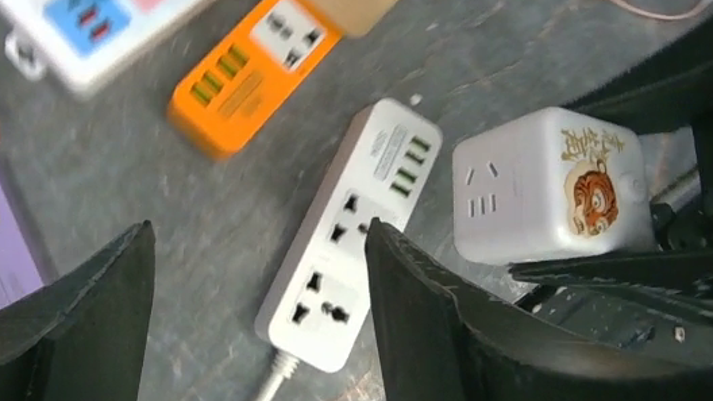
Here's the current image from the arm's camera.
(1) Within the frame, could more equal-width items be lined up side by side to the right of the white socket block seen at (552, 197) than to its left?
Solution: No
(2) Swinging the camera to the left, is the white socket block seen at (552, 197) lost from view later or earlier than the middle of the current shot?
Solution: Earlier
